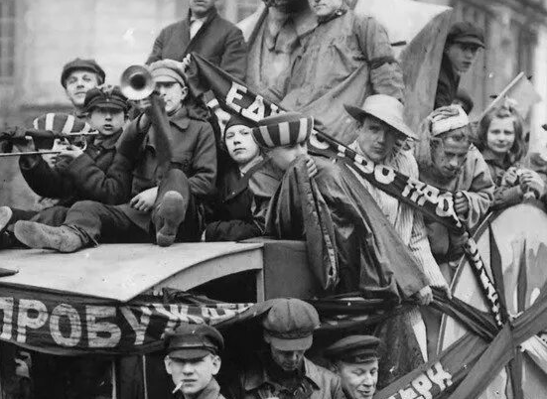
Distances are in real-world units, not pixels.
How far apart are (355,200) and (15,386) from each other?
1.67 meters

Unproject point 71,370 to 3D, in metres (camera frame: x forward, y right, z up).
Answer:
(5.63, -0.80, -0.68)

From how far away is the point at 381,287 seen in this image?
6186 mm

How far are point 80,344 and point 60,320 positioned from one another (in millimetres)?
127

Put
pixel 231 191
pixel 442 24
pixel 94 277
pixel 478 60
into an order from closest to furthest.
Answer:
pixel 94 277 < pixel 231 191 < pixel 442 24 < pixel 478 60

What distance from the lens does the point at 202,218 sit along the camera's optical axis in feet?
21.6

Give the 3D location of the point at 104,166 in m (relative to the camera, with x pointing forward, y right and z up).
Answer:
(6.69, -0.80, 0.16)

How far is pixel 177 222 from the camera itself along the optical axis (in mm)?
6013

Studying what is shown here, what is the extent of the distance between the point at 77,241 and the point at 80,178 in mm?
666

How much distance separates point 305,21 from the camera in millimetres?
7627

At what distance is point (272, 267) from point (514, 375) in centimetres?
192

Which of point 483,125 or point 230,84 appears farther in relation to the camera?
point 483,125

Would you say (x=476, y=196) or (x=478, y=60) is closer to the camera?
(x=476, y=196)

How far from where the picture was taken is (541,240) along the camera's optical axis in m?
7.86

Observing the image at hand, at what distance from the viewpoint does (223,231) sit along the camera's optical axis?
21.1ft

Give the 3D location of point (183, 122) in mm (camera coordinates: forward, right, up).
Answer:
(6555, -416, 354)

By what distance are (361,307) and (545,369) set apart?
178 cm

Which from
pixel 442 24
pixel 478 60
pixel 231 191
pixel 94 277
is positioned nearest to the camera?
pixel 94 277

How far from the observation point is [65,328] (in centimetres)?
546

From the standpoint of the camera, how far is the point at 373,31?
7257 mm

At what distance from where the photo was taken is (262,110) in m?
6.61

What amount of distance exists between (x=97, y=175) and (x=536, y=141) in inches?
140

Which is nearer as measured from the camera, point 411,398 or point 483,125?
point 411,398
